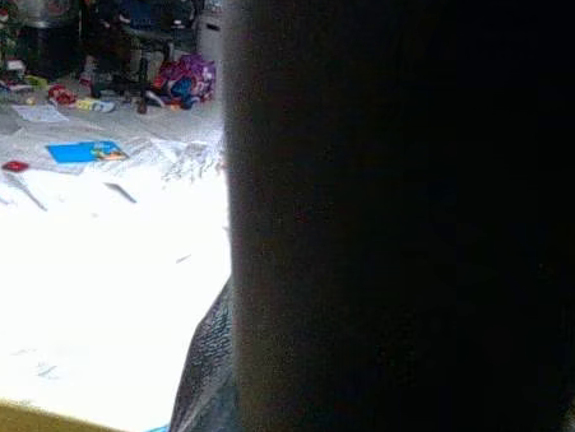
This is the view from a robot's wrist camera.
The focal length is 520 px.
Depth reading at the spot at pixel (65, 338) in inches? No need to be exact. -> 49in
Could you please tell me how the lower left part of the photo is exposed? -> It is heavily overexposed, with most of the detail washed out to white.
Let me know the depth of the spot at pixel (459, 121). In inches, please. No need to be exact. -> 3in
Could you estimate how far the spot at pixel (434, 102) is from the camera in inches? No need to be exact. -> 3in
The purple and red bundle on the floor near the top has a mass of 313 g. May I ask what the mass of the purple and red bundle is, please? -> The purple and red bundle has a mass of 313 g.
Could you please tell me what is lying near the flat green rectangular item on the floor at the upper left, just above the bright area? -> The flat rectangular item there is actually blue rather than green, and a small multicoloured patch is at its right end.
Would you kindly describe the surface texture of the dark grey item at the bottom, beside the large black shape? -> It has a bumpy, textured surface that looks woven or pebbled.
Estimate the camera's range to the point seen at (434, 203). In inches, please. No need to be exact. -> 3in
